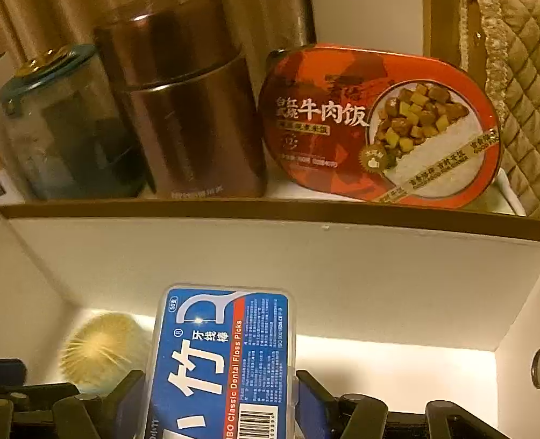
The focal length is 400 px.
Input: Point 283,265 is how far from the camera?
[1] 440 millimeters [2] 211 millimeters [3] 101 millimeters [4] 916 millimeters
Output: 2
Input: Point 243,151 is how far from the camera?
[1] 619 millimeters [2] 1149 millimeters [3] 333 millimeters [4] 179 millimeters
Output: 3
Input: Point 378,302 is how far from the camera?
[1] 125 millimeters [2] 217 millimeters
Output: 2
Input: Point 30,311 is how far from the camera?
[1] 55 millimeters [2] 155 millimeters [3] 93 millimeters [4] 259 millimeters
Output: 4
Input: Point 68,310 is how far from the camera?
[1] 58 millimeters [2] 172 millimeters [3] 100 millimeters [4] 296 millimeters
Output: 4
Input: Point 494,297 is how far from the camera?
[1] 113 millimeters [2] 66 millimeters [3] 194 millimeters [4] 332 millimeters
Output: 3
